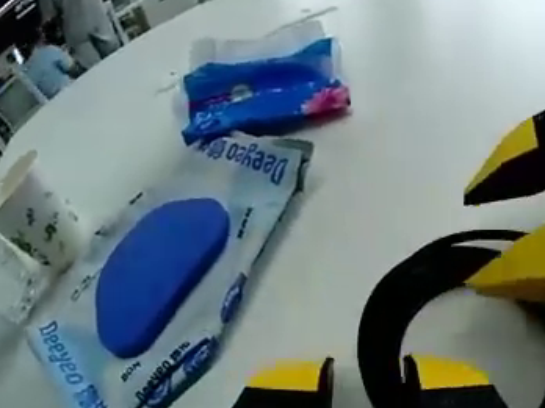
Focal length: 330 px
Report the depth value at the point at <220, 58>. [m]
0.262 m
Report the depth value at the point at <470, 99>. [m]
0.214 m
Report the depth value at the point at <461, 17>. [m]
0.332 m
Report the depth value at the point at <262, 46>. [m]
0.267 m
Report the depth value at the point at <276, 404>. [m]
0.076 m
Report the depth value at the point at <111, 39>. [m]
2.162 m
